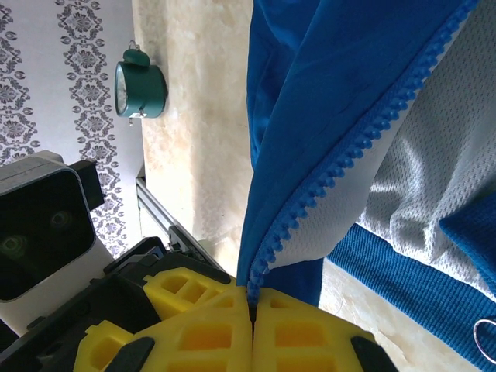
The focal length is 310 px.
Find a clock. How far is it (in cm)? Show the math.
Pixel: (140, 91)
Edge pixels: (141, 50), (141, 117)
Size in the image = 117 - 50 = 67 px
Real size ≈ 9.1 cm
Distance = focal length · real size / size in the image = 310 · 9.1 / 67 = 42.1 cm
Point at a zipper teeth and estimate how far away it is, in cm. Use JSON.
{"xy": [271, 246], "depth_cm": 7.8}
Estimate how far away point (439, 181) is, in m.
0.152
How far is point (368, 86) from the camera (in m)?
0.083
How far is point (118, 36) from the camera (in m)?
0.571
